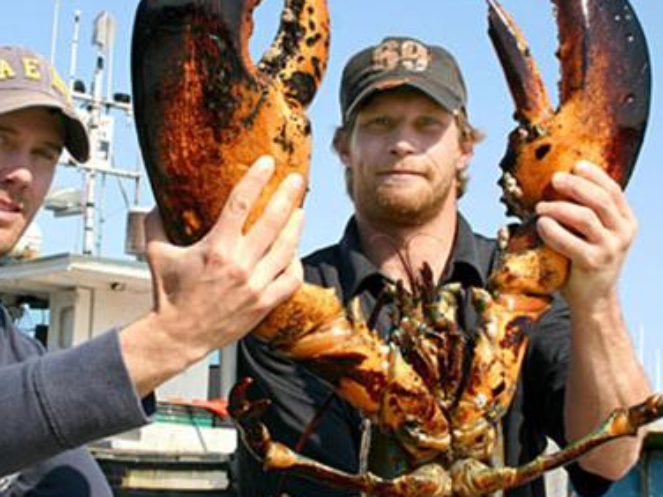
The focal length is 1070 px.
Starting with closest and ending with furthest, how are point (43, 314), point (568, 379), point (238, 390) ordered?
1. point (238, 390)
2. point (568, 379)
3. point (43, 314)

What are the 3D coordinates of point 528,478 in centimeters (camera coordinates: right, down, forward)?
(48, 57, 266)

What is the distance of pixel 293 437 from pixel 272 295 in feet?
4.97

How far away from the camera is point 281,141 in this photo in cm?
229

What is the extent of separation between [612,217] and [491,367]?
0.47 metres

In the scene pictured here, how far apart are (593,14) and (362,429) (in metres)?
1.35

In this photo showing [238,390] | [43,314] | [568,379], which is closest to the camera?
[238,390]

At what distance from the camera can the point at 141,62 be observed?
224 cm

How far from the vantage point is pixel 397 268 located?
12.2 ft

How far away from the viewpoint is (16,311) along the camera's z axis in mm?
18511

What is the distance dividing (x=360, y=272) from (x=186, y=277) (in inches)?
68.7

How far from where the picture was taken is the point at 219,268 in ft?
6.28

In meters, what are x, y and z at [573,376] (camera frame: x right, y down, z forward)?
(0.68, 0.36, 3.06)

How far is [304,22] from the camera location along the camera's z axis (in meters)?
2.45

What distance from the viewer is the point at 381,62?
3.73m

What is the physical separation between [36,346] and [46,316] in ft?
52.8

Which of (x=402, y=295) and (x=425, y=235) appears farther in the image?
(x=425, y=235)

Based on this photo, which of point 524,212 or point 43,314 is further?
point 43,314

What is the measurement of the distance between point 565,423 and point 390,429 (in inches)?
28.7

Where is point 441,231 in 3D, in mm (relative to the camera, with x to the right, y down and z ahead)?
(384, -58, 3786)

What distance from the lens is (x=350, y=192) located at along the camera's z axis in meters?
4.04

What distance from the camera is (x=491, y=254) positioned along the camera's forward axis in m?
3.77

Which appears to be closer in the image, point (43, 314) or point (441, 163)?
point (441, 163)
